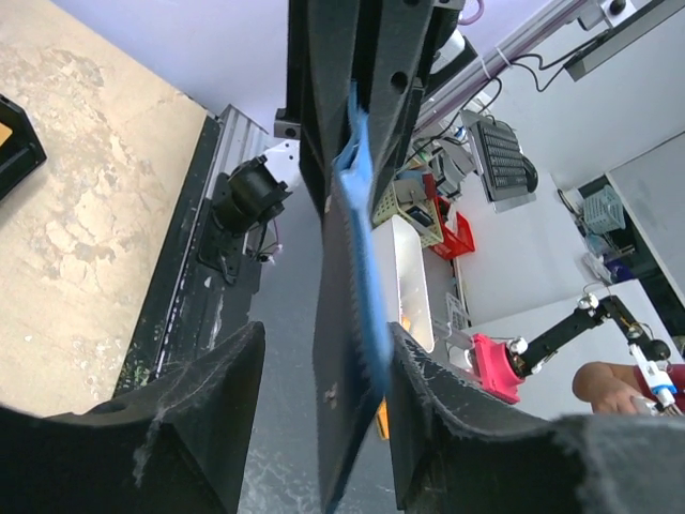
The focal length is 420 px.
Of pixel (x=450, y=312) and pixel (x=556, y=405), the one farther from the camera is pixel (x=450, y=312).
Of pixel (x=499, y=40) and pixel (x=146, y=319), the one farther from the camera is pixel (x=499, y=40).
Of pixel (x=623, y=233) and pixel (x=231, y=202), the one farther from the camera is pixel (x=623, y=233).
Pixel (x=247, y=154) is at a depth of 32.7 inches.
